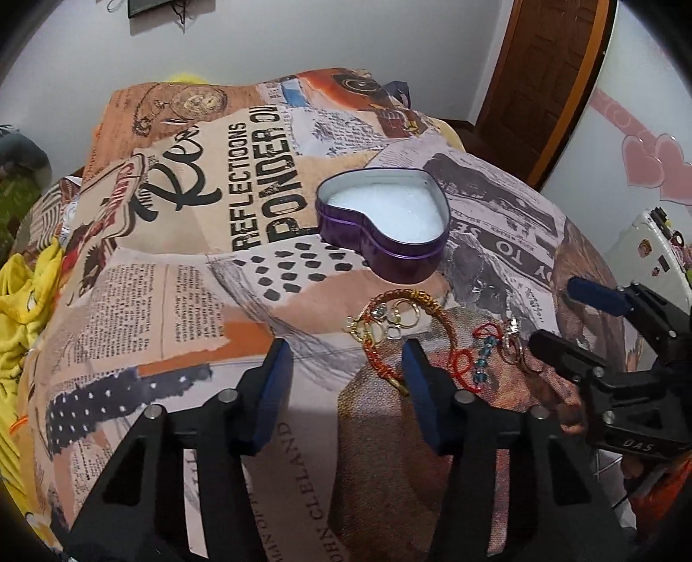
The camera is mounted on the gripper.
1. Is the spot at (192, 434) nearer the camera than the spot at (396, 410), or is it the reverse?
spot at (192, 434)
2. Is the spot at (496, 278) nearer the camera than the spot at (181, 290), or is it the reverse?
spot at (181, 290)
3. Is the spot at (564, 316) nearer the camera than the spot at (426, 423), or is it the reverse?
spot at (426, 423)
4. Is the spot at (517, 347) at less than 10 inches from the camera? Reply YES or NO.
YES
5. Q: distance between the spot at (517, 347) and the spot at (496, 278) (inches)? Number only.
2.2
